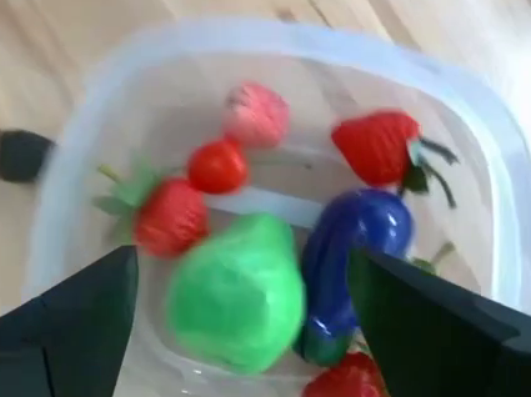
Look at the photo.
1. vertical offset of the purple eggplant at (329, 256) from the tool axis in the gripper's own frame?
down by 21 millimeters
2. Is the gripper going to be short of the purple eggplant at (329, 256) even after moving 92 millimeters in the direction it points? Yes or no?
no
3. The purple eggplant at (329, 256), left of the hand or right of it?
right
